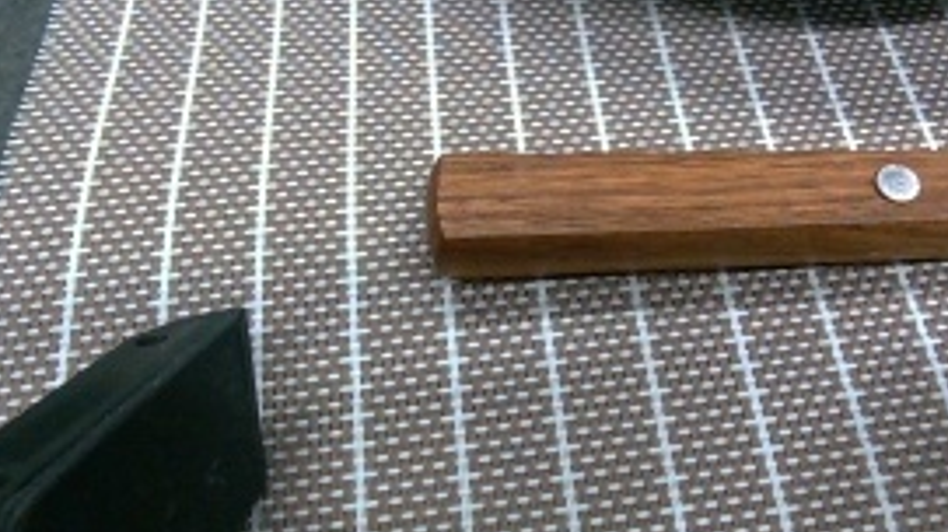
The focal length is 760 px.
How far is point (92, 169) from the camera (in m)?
0.113
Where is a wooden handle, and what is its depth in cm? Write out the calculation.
Pixel: (634, 211)
Endpoints: (794, 154), (796, 263)
Apparent size = √((796 − 794)² + (263 − 154)²) = 109 px
True size ≈ 1.5 cm
Depth = focal length × true size ÷ apparent size = 760 × 1.5 ÷ 109 = 10.5 cm
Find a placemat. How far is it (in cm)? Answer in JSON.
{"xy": [592, 456], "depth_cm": 9.6}
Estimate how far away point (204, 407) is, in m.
0.072
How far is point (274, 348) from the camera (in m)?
0.101
